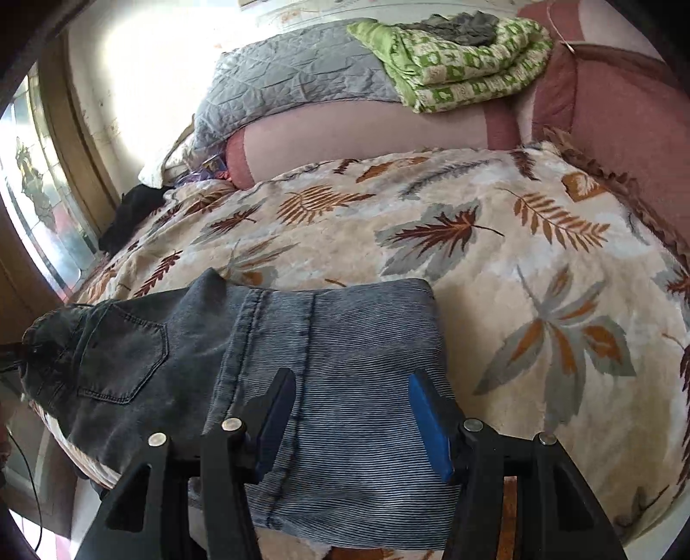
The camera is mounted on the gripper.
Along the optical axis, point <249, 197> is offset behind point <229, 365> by 14.1 inches.
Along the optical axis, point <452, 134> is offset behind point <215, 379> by 12.4 inches.
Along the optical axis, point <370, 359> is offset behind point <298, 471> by 1.5 inches.
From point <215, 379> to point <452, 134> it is 25.7 inches.
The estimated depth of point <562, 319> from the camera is 6.4 inches.
